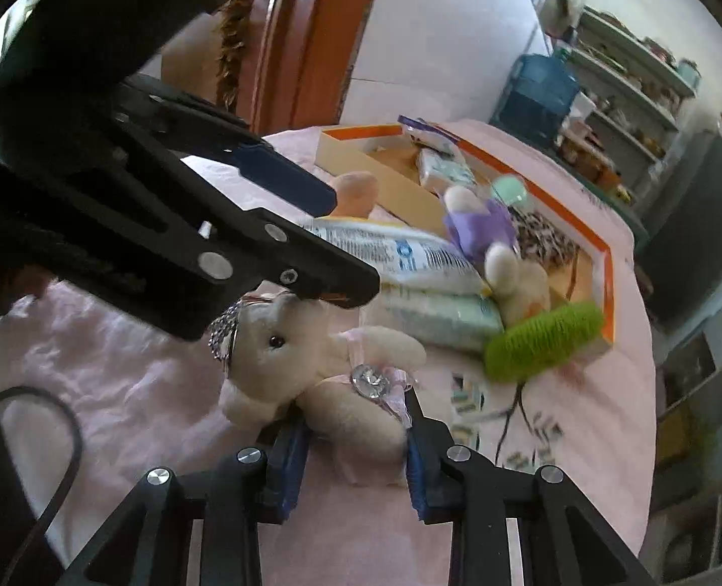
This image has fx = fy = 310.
What's the camera's distance to the point at (396, 382)? I need it in centimeters. Tell me briefly. Answer: Roughly 10.7 centimeters.
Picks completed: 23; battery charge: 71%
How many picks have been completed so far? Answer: 23 picks
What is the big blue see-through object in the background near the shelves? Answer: It looks like a large plastic water bottle, the kind used for a water dispenser.
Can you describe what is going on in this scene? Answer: Black gripper jaws are around a small plush bear on a table with a pale pink cloth. Behind it is a shallow box with an orange rim, with plush toys, plastic packets and a fuzzy green item in or near it. Shelves filled with household items stand in the background.
The orange-rimmed box near (605, 252) is how far from the camera? I need it in centimeters. Tell me briefly. Answer: Around 29.3 centimeters.
